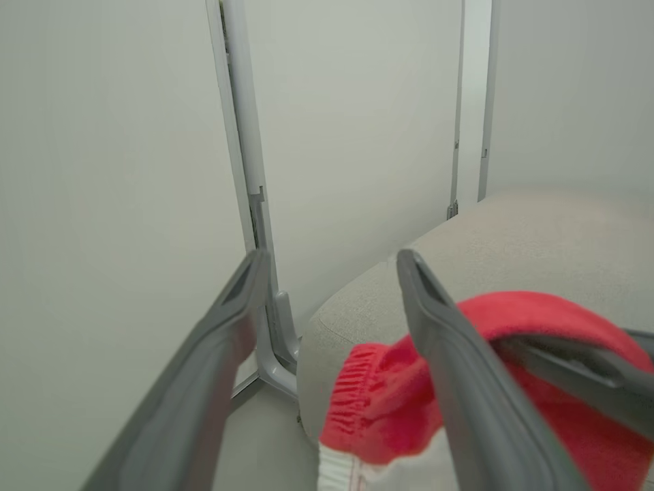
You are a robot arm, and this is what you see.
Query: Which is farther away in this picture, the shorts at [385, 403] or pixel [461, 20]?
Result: Pixel [461, 20]
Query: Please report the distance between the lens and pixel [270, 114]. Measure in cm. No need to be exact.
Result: 68 centimetres
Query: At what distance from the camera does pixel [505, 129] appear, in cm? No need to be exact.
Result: 113 centimetres
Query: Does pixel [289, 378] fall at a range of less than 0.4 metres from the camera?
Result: No
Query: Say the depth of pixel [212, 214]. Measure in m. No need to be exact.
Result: 0.64 metres
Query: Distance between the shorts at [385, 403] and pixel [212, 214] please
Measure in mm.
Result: 589 millimetres
